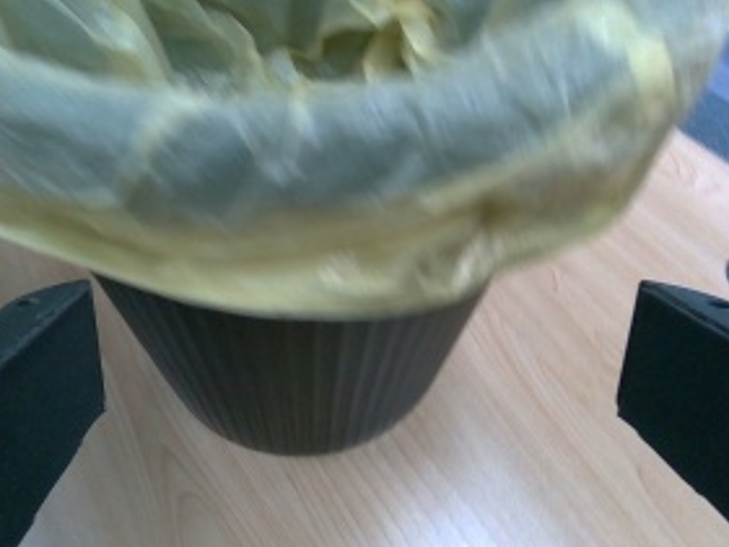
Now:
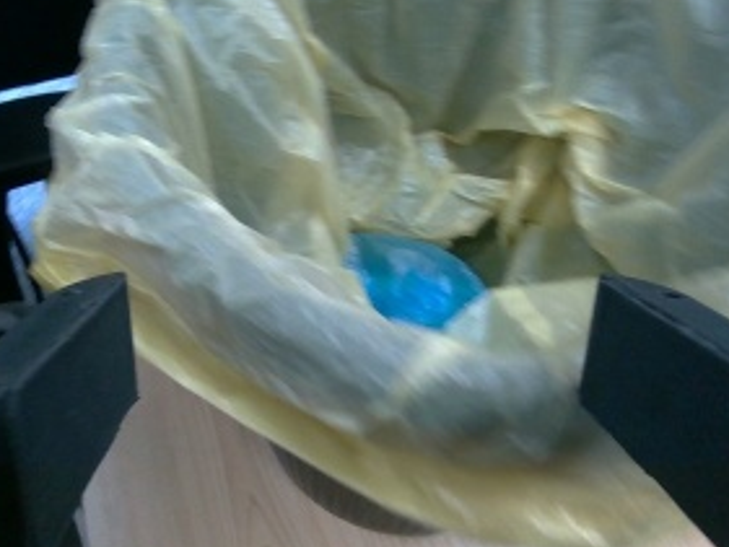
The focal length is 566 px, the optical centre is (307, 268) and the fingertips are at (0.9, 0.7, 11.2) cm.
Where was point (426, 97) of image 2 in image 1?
[266, 11]
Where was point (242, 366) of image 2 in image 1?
[8, 177]
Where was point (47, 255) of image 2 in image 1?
out of view
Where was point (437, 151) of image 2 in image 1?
[287, 66]
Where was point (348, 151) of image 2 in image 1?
[199, 76]
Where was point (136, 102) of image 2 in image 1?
out of view
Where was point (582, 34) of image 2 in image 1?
out of view
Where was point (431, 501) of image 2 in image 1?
[231, 289]
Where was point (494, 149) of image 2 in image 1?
[344, 58]
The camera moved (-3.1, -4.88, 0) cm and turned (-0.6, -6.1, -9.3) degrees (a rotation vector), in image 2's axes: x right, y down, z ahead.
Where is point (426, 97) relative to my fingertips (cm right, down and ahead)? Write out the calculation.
Same point in image 1: (266, 11)
Lens distortion: small
Corrected for the turn = (266, 11) rotated by (0.6, 6.1, 9.3) degrees = (369, 5)
Parallax in y = 5 − 97 = -92 px
Pixels from centre = 5 − 268 = -263 px
Depth = (focal length × move down − pixels from centre × move ahead) / parallax = (566 × (-4.88) − (-263) × 0) / (-92) = (-2762.08 − 0) / (-92) = -2762.08 / (-92) = 30.0 cm
Right of the camera = (x − centre x) × depth / focal length = (426 − 307) × 30.0 / 566 = 6.3 cm
Down from the camera = (y − centre y) × depth / focal length = (97 − 268) × 30.0 / 566 = -9.1 cm
Offset = (right, down, depth) − fingertips = (6.3, -9.1, 30.0) − (0.9, 0.7, 11.2) = (5.4, -9.8, 18.8) cm
Is that point where the fingertips would close? no
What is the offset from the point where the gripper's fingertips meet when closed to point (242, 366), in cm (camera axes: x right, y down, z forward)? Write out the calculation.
Same point in image 1: (8, 177)
Lens distortion: small
Corrected for the turn = (8, 177) rotated by (0.6, 6.1, 9.3) degrees = (98, 135)
Parallax in y = 135 − 366 = -231 px
Pixels from centre = 135 − 268 = -133 px
Depth = (focal length × move down − pixels from centre × move ahead) / parallax = (566 × (-4.88) − (-133) × 0) / (-231) = (-2762.08 − 0) / (-231) = -2762.08 / (-231) = 12.0 cm
Right of the camera = (x − centre x) × depth / focal length = (242 − 307) × 12.0 / 566 = -1.4 cm
Down from the camera = (y − centre y) × depth / focal length = (366 − 268) × 12.0 / 566 = 2.1 cm
Offset = (right, down, depth) − fingertips = (-1.4, 2.1, 12.0) − (0.9, 0.7, 11.2) = (-2.3, 1.4, 0.8) cm
Is that point where the fingertips would close? maybe
